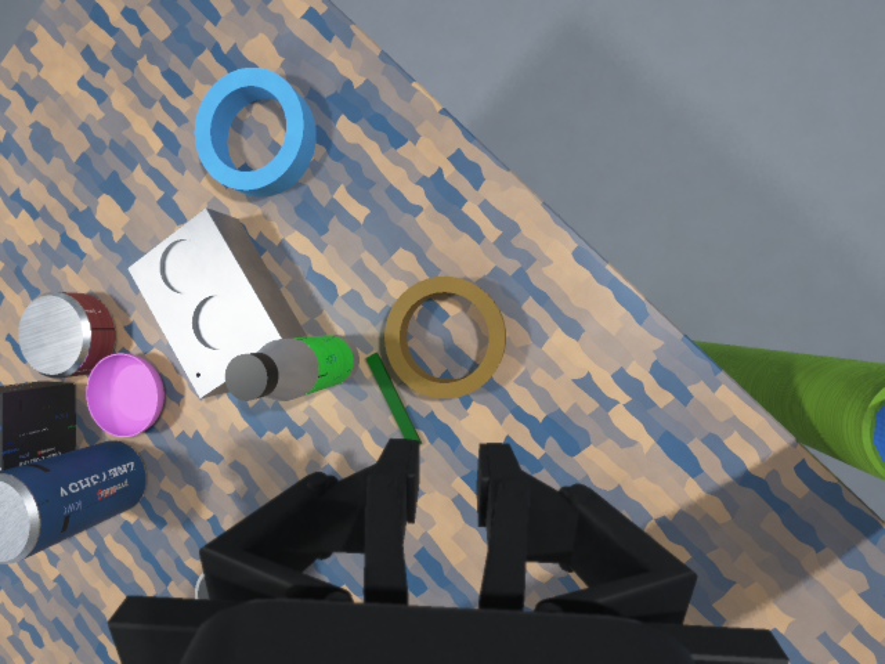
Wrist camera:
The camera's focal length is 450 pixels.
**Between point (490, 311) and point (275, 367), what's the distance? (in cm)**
Around 17.0 centimetres

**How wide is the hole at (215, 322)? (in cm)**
Around 4.8 centimetres

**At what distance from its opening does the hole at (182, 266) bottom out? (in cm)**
Around 0.4 centimetres

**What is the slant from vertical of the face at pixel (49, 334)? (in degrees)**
Around 90°

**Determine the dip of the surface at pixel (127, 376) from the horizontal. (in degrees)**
Around 1°

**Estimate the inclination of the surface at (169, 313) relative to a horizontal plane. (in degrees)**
Around 0°

